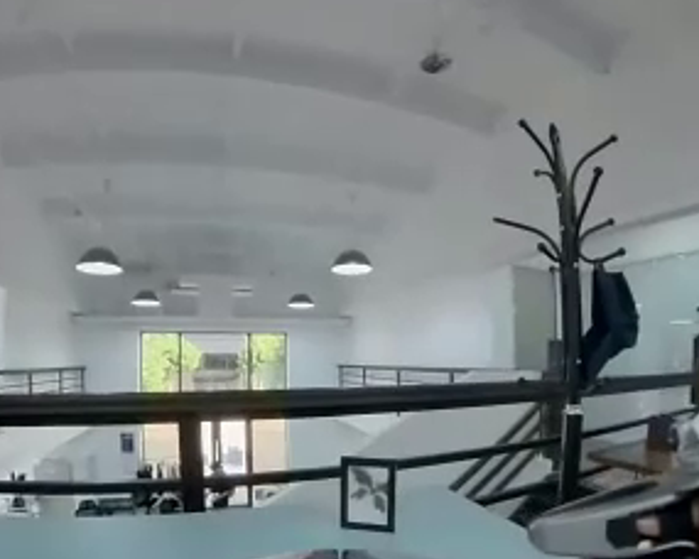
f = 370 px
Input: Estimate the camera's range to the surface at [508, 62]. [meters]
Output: 3.10
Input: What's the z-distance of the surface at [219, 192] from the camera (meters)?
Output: 5.03
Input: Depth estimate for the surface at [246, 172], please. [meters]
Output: 4.67
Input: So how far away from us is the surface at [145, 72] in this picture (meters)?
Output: 3.05
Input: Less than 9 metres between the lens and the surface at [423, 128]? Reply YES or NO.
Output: YES.
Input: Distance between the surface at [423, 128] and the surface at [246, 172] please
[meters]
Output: 2.21
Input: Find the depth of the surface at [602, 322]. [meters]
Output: 0.80
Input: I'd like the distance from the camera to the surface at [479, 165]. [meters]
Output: 4.59
